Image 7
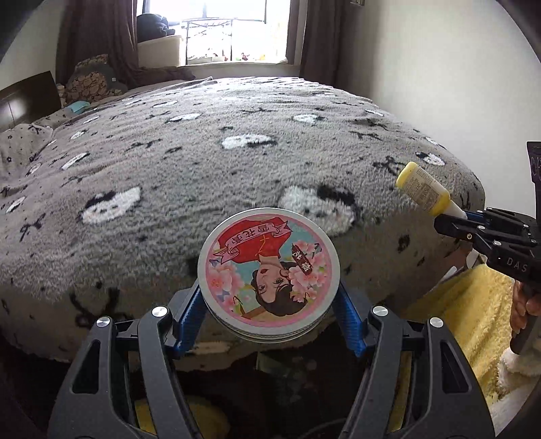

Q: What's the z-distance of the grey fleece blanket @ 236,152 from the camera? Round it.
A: 12 in.
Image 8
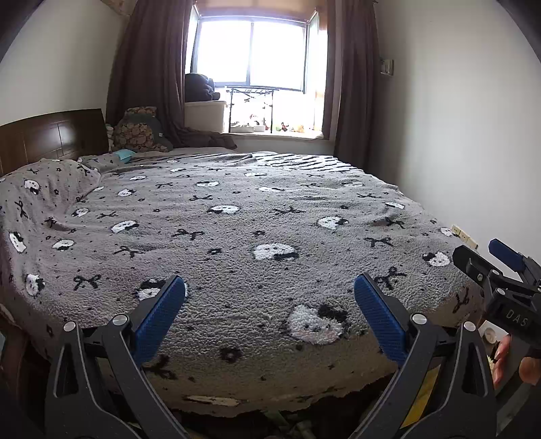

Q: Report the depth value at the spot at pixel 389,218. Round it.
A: 23 in.
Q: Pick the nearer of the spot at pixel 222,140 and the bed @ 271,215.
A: The bed @ 271,215.
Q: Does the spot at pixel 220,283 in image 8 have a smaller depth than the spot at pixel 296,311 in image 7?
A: No.
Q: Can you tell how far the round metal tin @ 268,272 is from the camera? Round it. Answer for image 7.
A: 4 in.
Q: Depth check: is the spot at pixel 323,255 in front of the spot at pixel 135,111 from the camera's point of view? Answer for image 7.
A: Yes.
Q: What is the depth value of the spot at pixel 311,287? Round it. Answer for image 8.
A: 13 in.
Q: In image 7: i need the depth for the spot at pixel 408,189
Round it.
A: 6 in.
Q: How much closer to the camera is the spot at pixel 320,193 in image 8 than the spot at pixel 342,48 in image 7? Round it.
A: 24 in.
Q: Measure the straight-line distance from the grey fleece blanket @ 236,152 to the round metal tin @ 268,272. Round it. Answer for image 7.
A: 10 in.
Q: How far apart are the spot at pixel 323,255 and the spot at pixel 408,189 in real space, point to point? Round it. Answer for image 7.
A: 5 in.
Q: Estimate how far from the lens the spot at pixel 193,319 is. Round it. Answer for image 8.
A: 11 in.
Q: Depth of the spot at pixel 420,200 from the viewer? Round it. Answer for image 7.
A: 6 in.
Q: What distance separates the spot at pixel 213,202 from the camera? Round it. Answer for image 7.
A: 8 in.
